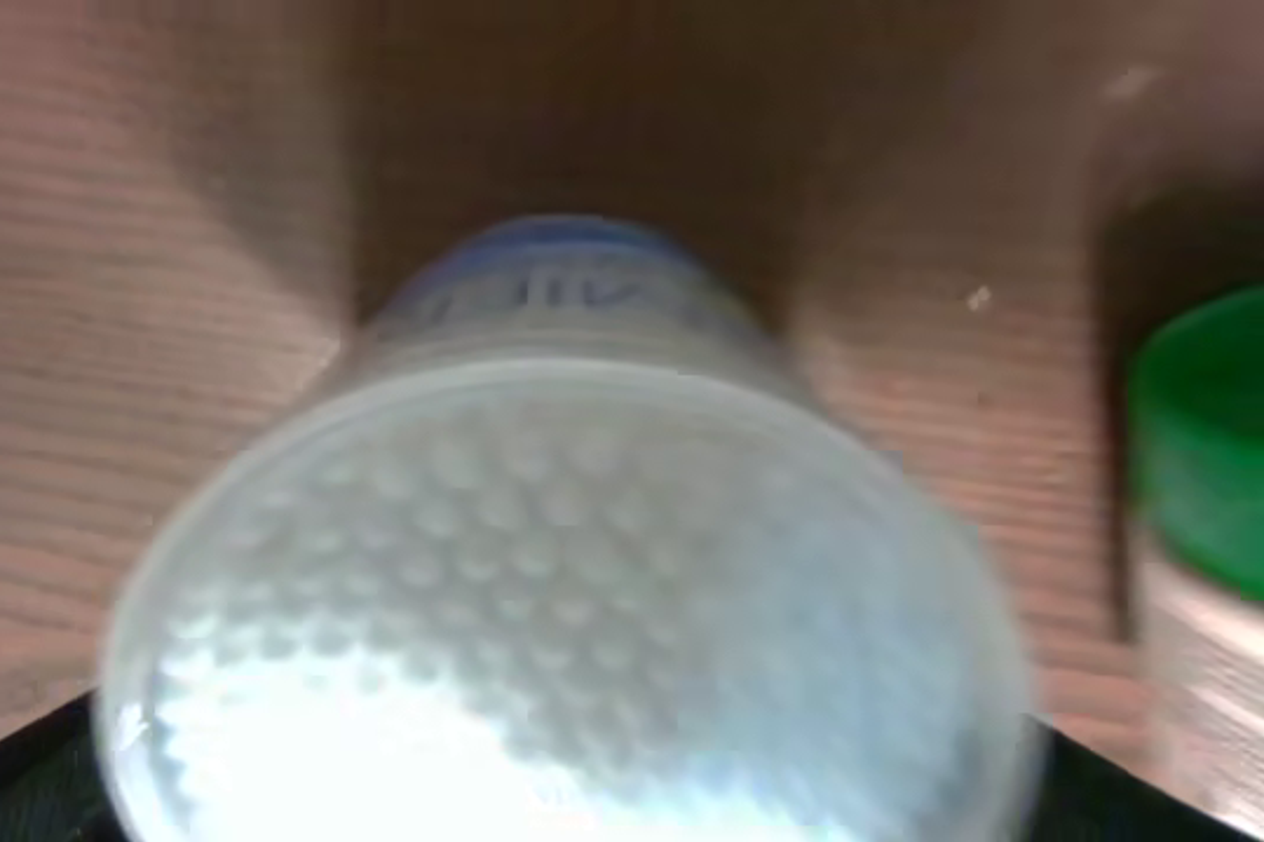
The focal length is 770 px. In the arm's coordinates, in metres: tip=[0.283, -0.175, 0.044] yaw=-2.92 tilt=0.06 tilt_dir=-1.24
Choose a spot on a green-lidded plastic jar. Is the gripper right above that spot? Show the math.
Green-lidded plastic jar: pixel (1201, 395)
Where the gripper would land: (531, 486)
Gap right in the picture: about 0.095 m
Gap up in the picture: about 0.031 m
Picture right, in the arm's axes = (cos(yaw), sin(yaw)) = (cos(-2.92), sin(-2.92)) = (-0.976, -0.220)
Picture up, in the arm's axes = (-sin(yaw), cos(yaw)) = (0.220, -0.976)
Move = gap right * picture right + gap up * picture up = 0.095 * (-0.976, -0.220) + 0.031 * (0.220, -0.976) = (-0.086, -0.051) m
Goal = tip + move = (0.283, -0.175) + (-0.086, -0.051) = (0.197, -0.226) m
Distance to move = sqrt((-0.086)^2 + (-0.051)^2) = 0.100 m
Lined up (within 0.02 m)? 0.100 >= 0.02, so no
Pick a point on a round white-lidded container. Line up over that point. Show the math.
Round white-lidded container: pixel (561, 606)
Where the gripper would land: (531, 486)
Gap right in the picture: about 0.003 m
Gap up in the picture: about 0.026 m (measured in the arm's xy plane; from this camera angle, the point appears below the landing spot)
Picture right, in the arm's axes = (cos(yaw), sin(yaw)) = (cos(-2.92), sin(-2.92)) = (-0.976, -0.220)
Picture up, in the arm's axes = (-sin(yaw), cos(yaw)) = (0.220, -0.976)
Move = gap right * picture right + gap up * picture up = 0.003 * (-0.976, -0.220) + 0.026 * (0.220, -0.976) = (0.003, -0.026) m
Goal = tip + move = (0.283, -0.175) + (0.003, -0.026) = (0.286, -0.201) m
Distance to move = sqrt(0.003^2 + (-0.026)^2) = 0.026 m
Lined up before moving (within 0.02 m)? 0.026 >= 0.02, so no
